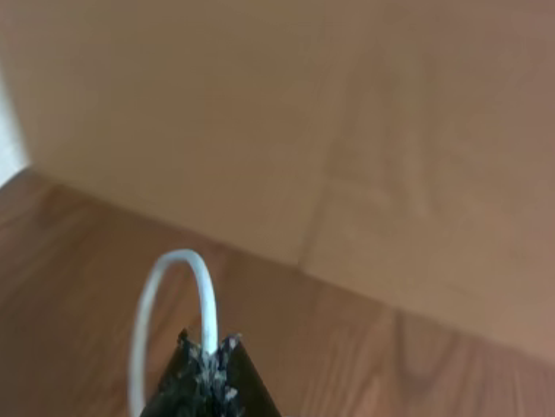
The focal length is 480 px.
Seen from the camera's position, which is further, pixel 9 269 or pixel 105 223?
pixel 105 223

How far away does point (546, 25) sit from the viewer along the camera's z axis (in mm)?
345

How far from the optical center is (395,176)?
1.507ft

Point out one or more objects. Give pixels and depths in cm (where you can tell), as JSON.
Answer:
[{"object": "wooden panel", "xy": [396, 125], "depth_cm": 42.4}, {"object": "white cable", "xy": [174, 256]}]

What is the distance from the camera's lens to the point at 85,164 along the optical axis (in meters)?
0.59

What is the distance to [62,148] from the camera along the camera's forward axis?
0.58m

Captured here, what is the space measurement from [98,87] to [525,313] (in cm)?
49.8

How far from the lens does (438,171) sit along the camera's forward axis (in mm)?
442

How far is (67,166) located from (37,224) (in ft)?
0.29

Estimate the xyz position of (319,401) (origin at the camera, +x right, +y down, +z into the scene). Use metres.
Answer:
(0.039, 0.188, 0.471)

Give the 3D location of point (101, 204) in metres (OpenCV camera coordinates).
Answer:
(-0.235, -0.006, 0.607)

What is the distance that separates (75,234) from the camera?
1.848 ft

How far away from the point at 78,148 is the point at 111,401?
310 millimetres

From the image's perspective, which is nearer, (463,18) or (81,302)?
(463,18)

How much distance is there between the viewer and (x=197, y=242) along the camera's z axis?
1.931 ft

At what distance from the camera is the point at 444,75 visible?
1.265 feet

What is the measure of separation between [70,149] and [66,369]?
0.28 meters

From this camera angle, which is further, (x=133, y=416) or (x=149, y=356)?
(x=149, y=356)
